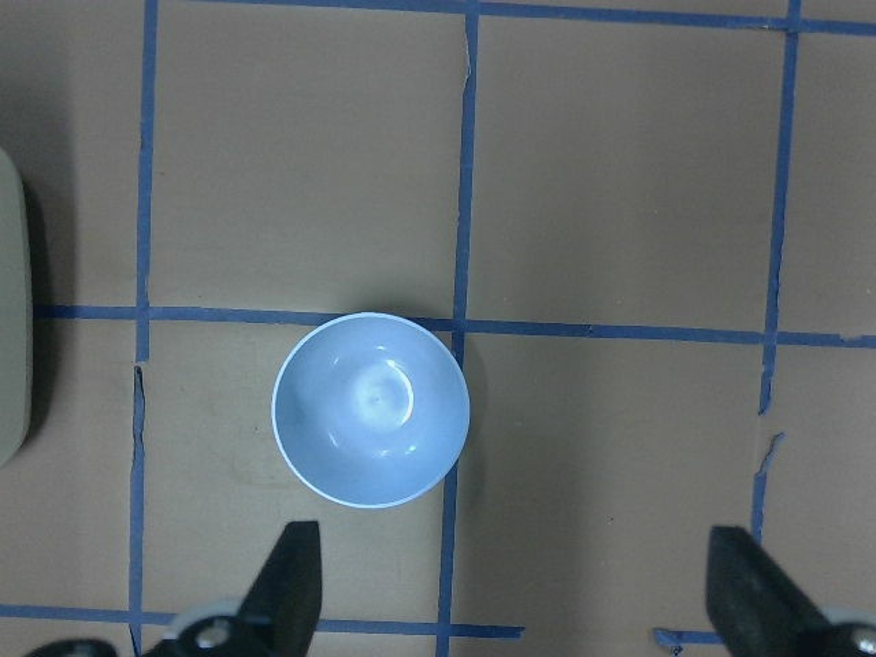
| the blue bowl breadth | 13.7 cm |
